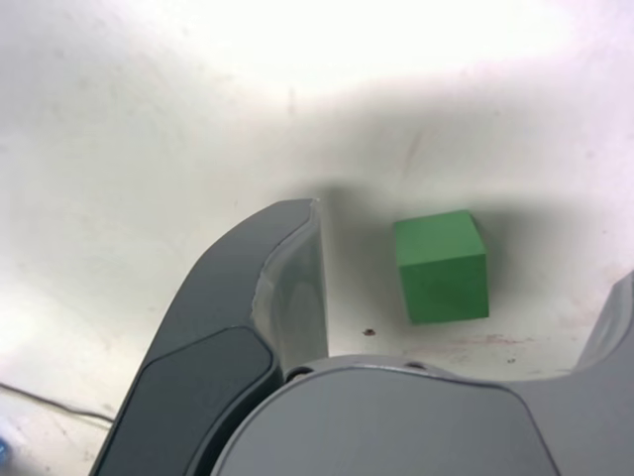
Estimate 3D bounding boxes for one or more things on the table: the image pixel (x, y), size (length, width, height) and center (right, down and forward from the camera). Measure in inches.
green cube: [441, 259]; [1.6, 1.5, 1.5]; [2.4, 0.5, 7.7] in

